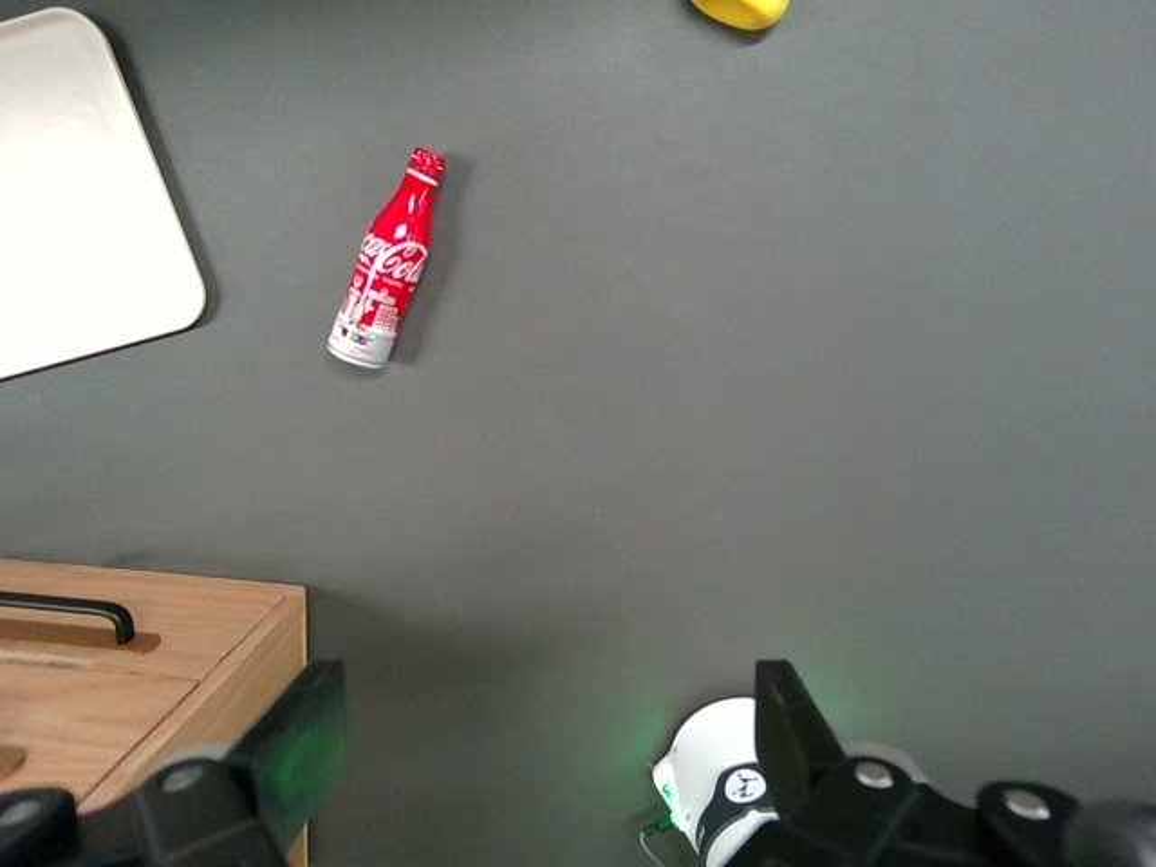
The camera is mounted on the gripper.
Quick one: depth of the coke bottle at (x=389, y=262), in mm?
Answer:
583 millimetres.
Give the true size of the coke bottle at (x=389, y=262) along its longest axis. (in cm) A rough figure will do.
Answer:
19 centimetres.
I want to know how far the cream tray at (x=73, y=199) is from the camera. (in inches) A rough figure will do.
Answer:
24 inches.
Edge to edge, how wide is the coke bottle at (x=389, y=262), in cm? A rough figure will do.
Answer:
6 centimetres.
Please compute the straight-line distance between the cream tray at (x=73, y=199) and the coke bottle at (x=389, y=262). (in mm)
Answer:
296 millimetres.
